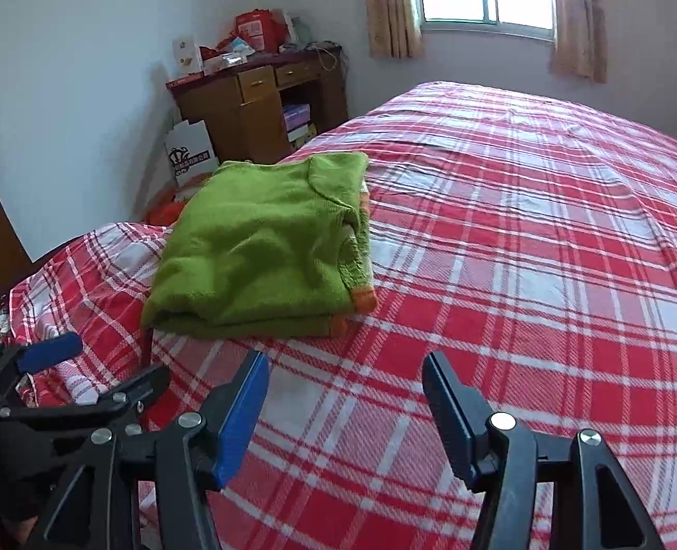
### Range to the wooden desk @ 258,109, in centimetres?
142.3 cm

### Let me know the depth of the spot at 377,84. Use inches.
75.9 in

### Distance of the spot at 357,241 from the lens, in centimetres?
27.1 cm

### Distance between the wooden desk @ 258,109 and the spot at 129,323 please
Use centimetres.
147.7 cm

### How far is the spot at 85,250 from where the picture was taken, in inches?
14.9 in

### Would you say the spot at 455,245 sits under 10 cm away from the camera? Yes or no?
no

